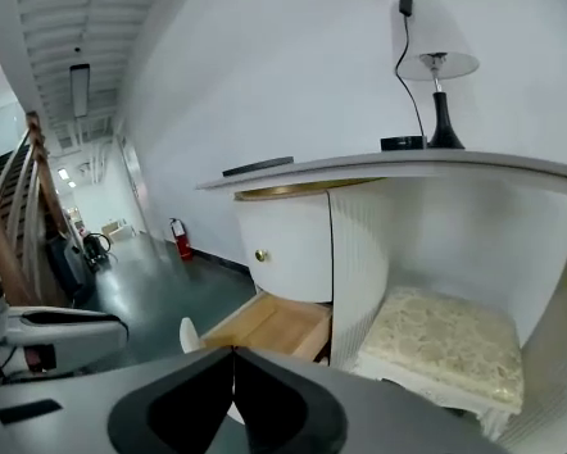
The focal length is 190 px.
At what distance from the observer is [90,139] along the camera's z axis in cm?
249.7

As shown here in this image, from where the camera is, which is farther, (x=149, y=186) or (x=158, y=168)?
(x=149, y=186)

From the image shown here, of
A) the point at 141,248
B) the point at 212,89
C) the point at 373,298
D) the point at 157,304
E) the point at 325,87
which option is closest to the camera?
the point at 373,298

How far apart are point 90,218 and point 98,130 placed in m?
1.886

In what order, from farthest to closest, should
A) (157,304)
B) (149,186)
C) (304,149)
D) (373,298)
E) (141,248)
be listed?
(141,248) → (149,186) → (157,304) → (304,149) → (373,298)

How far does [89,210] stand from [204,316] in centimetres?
419.2

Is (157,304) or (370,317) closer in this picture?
(370,317)

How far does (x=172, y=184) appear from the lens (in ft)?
5.748

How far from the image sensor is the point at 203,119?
3.825 ft

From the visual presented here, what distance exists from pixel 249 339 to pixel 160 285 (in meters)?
1.334

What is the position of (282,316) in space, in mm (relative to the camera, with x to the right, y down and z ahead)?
(6, 288, 596)

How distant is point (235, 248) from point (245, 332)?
941 millimetres

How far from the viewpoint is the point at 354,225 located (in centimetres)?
35.4

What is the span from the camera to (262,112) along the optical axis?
899mm

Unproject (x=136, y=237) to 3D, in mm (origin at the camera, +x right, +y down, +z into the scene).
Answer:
(-2955, 150, 3243)

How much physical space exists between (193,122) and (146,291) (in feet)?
4.685

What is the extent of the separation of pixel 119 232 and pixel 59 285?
8.574 ft

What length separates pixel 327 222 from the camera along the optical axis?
344mm

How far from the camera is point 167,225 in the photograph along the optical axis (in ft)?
7.291

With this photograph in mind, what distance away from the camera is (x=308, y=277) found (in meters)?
0.384

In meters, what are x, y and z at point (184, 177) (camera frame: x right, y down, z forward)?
(-0.855, -0.460, 1.563)

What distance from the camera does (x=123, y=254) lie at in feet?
7.879

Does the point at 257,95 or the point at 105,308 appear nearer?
the point at 257,95
